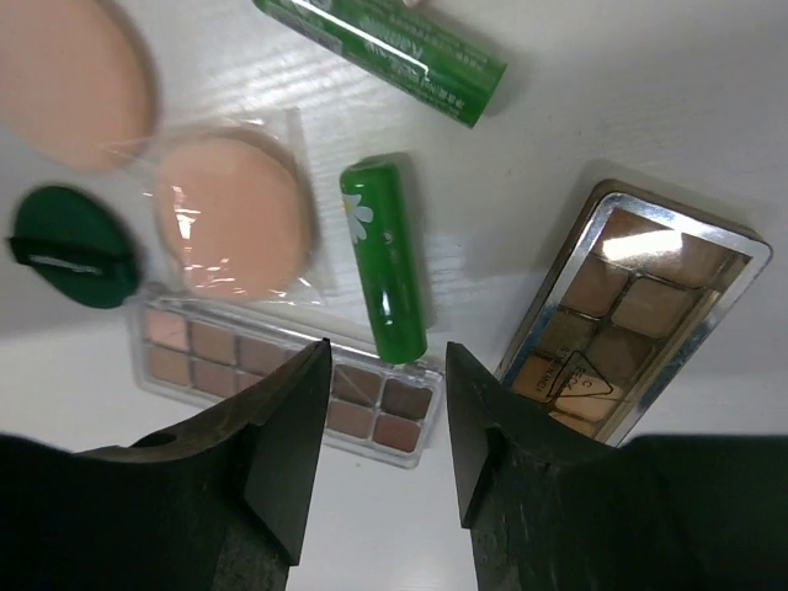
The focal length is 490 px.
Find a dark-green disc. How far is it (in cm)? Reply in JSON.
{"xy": [72, 244], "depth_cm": 18.5}
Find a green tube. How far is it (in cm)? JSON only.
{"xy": [384, 259], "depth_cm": 15.1}
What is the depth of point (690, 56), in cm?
12.4
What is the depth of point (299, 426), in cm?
10.7
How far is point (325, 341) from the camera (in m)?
0.154
